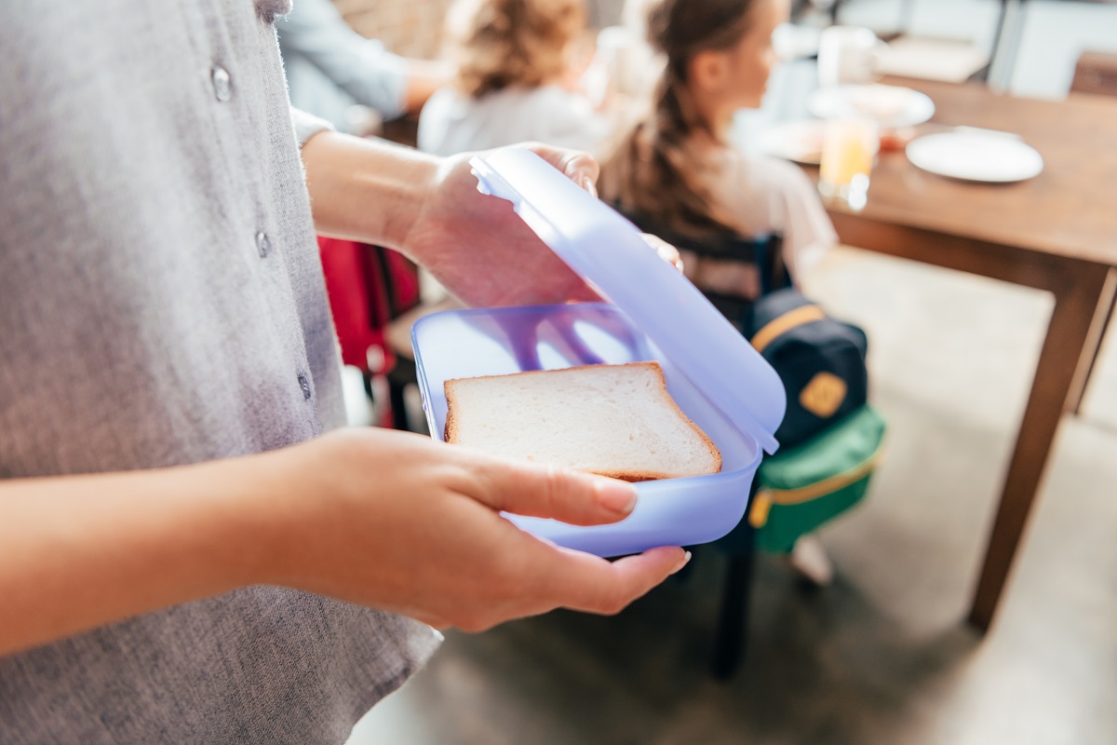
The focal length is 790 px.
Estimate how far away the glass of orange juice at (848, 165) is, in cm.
163.4
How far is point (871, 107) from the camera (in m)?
1.98
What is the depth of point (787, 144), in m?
1.81
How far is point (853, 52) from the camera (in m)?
1.98
